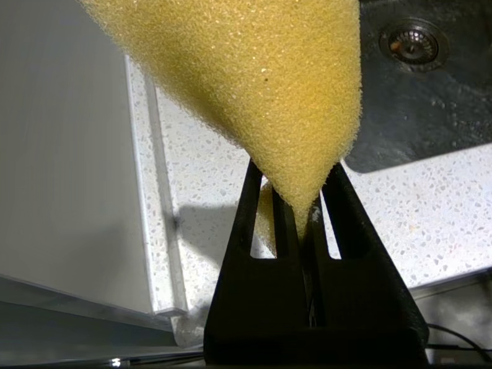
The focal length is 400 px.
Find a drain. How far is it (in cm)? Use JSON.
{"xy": [413, 43], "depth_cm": 69.2}
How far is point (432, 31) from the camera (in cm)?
70.3
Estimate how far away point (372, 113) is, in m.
0.625
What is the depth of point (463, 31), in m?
0.698
